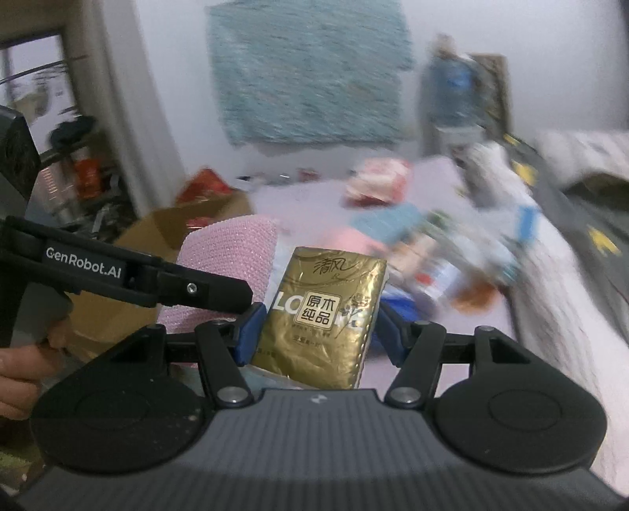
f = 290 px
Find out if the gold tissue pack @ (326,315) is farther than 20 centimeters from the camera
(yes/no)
no

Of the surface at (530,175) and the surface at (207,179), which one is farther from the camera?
surface at (207,179)

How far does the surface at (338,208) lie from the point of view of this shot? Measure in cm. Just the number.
71.9

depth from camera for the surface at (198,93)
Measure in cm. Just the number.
179.4

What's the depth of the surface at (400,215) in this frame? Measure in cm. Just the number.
57.1

